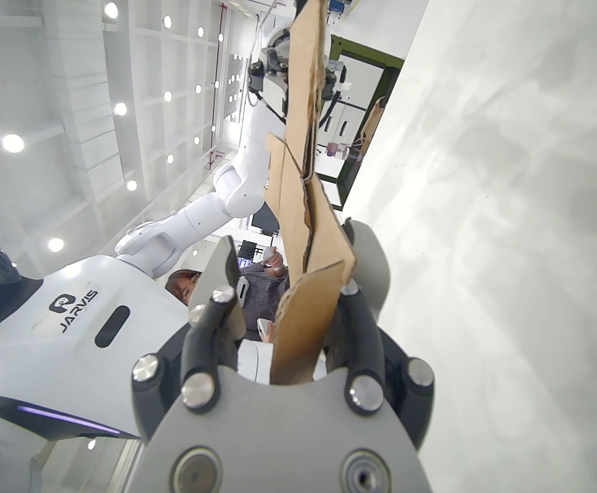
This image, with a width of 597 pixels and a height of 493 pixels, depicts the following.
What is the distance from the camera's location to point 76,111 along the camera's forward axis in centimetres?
328.8

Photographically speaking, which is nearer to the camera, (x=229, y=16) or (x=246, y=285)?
(x=246, y=285)

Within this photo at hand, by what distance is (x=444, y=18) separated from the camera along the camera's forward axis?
0.361 m

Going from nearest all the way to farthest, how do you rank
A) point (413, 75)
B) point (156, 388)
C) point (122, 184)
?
point (156, 388) < point (413, 75) < point (122, 184)

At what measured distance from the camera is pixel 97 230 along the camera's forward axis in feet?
13.717

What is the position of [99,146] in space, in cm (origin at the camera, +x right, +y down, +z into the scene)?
(-349.9, -156.1, 380.1)

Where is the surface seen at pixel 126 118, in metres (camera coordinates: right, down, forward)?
(-3.282, -2.249, 4.180)

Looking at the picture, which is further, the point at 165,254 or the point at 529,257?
the point at 165,254

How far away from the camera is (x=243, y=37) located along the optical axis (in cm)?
601.8

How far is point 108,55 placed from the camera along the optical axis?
3580 mm

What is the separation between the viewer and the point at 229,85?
6.546 meters

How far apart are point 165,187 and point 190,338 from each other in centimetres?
675.2

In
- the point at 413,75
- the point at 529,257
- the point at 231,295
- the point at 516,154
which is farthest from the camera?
the point at 413,75

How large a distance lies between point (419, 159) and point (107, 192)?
541.8 centimetres

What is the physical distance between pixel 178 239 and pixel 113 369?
12.79 inches

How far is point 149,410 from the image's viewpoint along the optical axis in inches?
2.17

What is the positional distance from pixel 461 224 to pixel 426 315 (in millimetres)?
131

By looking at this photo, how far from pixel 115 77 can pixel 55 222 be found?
281.1cm

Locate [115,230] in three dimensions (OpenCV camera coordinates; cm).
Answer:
(-374.8, -4.9, 454.6)

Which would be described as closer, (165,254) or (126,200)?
(165,254)

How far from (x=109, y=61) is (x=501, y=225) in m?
5.774

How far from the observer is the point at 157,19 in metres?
4.013

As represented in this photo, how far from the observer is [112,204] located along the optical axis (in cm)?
436.4
